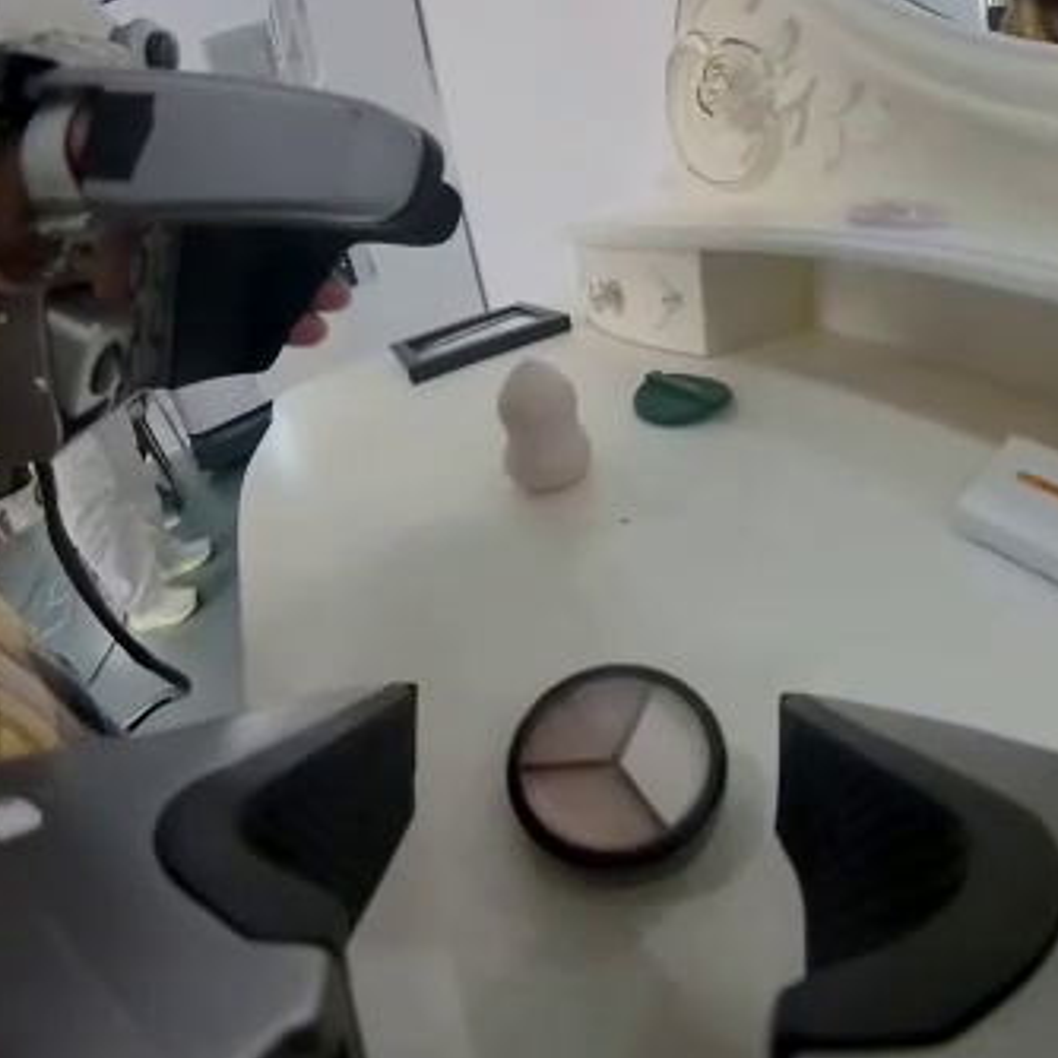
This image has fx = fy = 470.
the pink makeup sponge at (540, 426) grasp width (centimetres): 3
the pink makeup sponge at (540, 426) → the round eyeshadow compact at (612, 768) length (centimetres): 14
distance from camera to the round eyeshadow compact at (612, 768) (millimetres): 97
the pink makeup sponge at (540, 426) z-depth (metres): 0.20
